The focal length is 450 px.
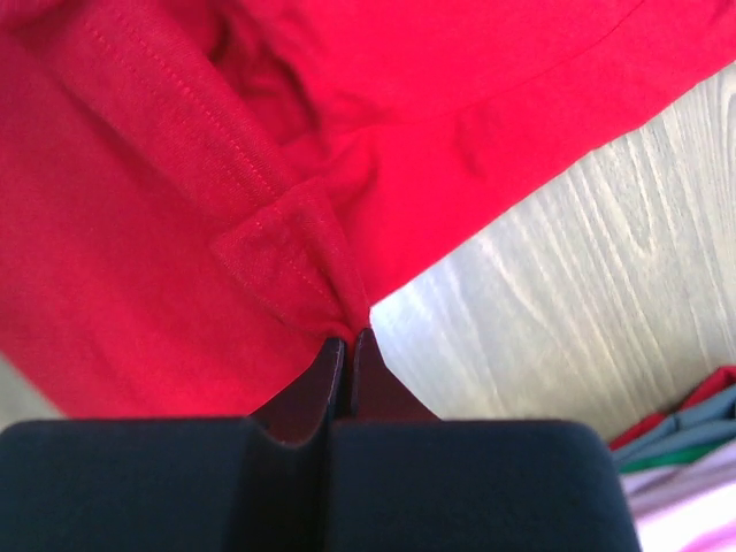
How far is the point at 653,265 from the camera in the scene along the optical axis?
0.257 metres

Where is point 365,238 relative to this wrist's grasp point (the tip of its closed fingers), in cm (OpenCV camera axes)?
(0.3, -3.7, 5.4)

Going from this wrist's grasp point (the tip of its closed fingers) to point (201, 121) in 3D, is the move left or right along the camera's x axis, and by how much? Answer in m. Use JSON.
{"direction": "left", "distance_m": 0.052}

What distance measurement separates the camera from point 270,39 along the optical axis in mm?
165

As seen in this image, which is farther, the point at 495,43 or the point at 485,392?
the point at 485,392

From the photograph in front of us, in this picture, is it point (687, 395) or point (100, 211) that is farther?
point (687, 395)

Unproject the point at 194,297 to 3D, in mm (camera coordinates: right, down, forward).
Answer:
(-77, 8, 197)

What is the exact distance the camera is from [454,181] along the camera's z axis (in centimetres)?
20.8

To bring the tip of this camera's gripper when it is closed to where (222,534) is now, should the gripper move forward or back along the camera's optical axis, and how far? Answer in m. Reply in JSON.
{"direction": "back", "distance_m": 0.116}

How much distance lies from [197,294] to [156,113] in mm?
76

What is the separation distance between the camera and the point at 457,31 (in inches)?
7.29

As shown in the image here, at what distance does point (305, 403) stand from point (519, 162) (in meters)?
0.167

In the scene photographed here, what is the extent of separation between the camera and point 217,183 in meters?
0.163

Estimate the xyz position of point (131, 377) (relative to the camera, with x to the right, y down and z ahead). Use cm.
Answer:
(-10.8, 4.5, 20.2)

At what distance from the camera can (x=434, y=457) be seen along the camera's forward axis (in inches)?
1.25

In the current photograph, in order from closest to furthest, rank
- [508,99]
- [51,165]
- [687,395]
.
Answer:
[51,165]
[508,99]
[687,395]

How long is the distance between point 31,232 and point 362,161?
0.137 metres

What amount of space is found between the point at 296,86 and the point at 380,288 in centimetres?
9.4

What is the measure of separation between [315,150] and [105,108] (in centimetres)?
7.7

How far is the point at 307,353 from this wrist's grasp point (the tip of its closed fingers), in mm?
63

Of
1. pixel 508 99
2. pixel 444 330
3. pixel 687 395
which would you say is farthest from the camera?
pixel 687 395

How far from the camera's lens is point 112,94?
15.6 centimetres

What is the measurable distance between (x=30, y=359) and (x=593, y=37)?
28.8 centimetres

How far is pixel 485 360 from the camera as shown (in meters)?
0.251

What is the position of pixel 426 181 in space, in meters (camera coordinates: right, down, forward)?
(0.025, -0.044, 0.205)

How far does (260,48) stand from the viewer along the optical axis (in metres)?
0.171

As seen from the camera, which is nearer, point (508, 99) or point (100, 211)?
point (100, 211)
